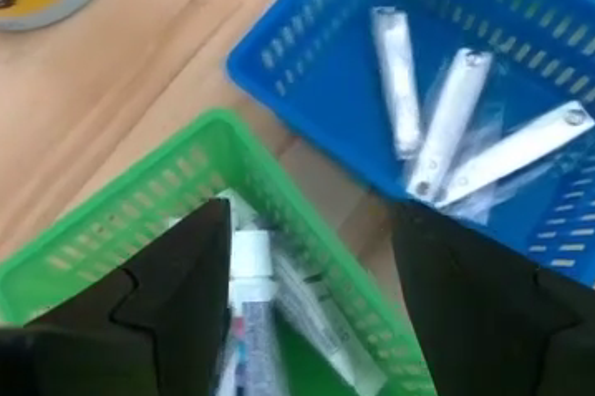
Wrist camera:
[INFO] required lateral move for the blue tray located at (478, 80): Right.
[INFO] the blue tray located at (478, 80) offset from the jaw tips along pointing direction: 14.6 centimeters.
